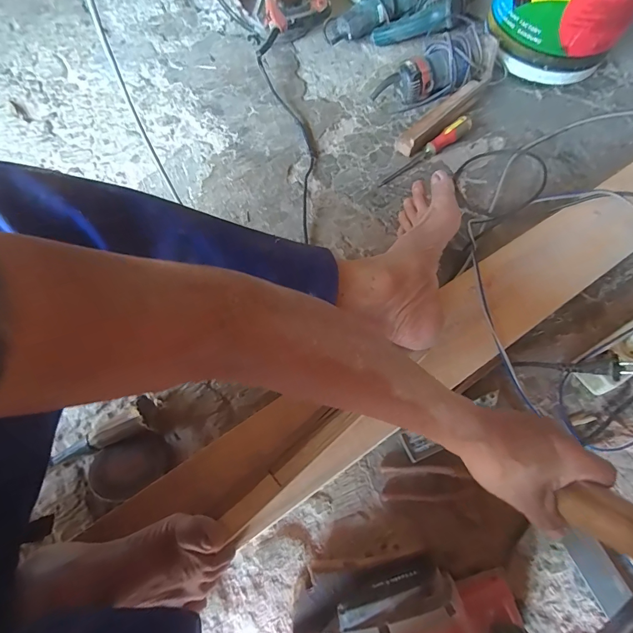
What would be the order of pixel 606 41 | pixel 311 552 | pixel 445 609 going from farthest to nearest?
pixel 606 41, pixel 311 552, pixel 445 609

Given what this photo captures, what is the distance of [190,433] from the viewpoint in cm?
55.8

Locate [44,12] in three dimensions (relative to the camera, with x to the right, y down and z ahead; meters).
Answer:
(-0.715, -0.798, 1.005)

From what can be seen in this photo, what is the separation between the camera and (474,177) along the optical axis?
0.725 metres

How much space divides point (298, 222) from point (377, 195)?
0.160 meters

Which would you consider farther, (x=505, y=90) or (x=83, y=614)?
(x=505, y=90)

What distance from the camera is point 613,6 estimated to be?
0.676 metres

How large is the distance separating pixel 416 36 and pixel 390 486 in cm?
94.1

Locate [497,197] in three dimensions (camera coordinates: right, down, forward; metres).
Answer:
(0.329, -0.216, 0.695)

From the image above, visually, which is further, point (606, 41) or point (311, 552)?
point (606, 41)

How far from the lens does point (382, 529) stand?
481mm

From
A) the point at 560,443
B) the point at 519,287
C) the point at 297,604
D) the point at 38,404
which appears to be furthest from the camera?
the point at 519,287

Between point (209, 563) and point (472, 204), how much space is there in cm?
67.5

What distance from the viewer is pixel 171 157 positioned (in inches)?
30.45

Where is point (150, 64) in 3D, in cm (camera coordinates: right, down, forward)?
(-39.7, -60.1, 91.3)

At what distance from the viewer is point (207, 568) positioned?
0.396 meters

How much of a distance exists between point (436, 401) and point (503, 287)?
33.1 centimetres

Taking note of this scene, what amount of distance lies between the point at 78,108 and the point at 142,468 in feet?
2.667

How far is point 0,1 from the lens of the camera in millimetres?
1051

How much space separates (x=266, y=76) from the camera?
880 mm

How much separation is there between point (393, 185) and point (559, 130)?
1.192 ft

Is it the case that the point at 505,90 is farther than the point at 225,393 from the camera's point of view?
Yes

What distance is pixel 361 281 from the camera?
16.58 inches
